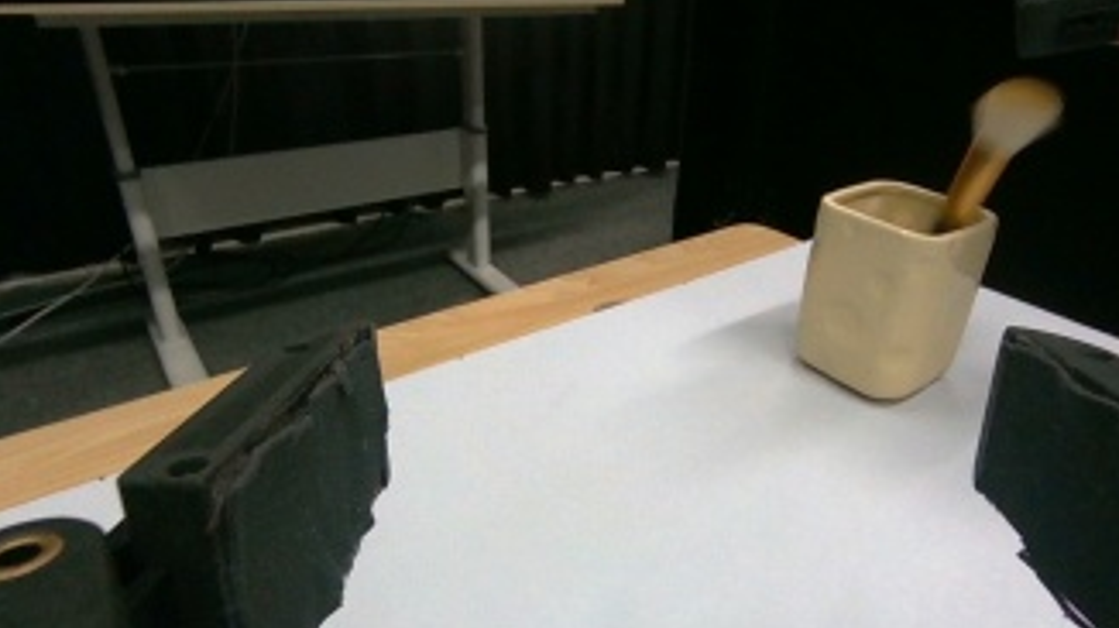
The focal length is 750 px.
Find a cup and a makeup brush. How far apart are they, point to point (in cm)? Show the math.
Cup: pixel (894, 276), depth ~ 41.4 cm
Makeup brush: pixel (1017, 111), depth ~ 38.3 cm
Difference across the image ~ 9.8 cm
Depth difference = 41.4 - 38.3 = 3.1 cm
Total distance = sqrt(difference across the image**2 + depth difference**2) = sqrt(9.8**2 + 3.1**2) = 10.3 cm
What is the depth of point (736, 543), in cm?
34.6
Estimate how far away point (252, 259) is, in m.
2.055
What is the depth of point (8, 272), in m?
1.844
